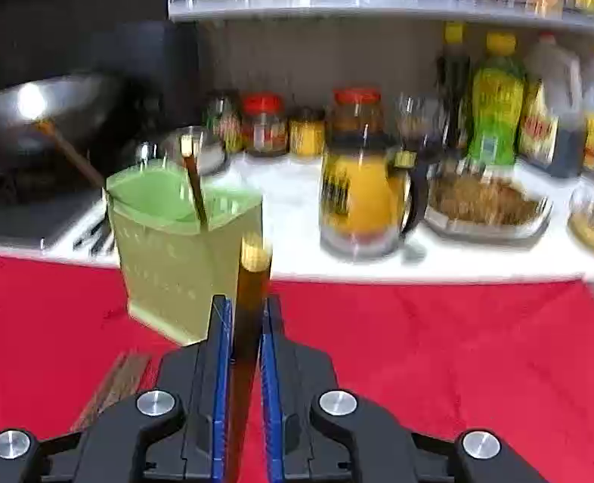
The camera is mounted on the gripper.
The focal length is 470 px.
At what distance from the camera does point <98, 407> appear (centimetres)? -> 34.2 cm.
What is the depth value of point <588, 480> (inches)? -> 10.5 in.
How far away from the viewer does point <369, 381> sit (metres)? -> 0.380 m.
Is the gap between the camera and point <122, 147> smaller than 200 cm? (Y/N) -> Y.
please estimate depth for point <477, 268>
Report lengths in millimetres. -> 524 mm.
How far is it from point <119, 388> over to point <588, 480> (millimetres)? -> 388 mm.
